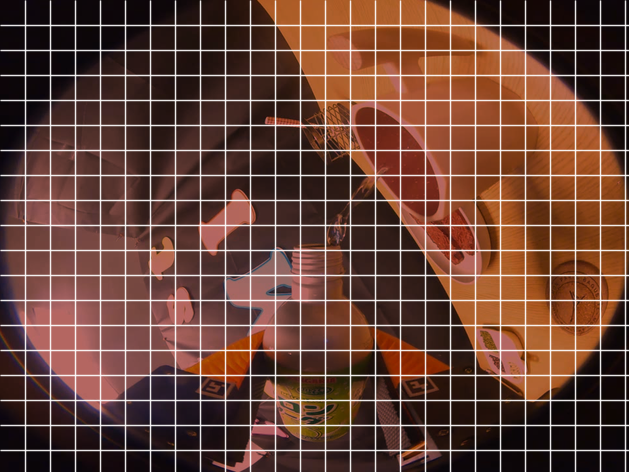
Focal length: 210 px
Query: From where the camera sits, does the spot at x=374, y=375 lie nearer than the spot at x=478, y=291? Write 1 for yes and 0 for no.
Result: 1
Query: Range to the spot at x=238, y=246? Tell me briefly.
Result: The spot at x=238, y=246 sits 70 centimeters from the camera.
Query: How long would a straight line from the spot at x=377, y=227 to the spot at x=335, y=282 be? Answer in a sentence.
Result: The real-world distance between the spot at x=377, y=227 and the spot at x=335, y=282 is approximately 49 centimeters.
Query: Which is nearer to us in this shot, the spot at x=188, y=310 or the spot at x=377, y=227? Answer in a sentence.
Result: Between the spot at x=188, y=310 and the spot at x=377, y=227, the one closer to the camera is the spot at x=377, y=227.
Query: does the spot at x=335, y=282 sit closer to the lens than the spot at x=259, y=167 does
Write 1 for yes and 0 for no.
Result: 1
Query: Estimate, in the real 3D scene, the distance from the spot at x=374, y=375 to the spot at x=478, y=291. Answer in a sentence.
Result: The distance from the spot at x=374, y=375 to the spot at x=478, y=291 is 32 centimeters.
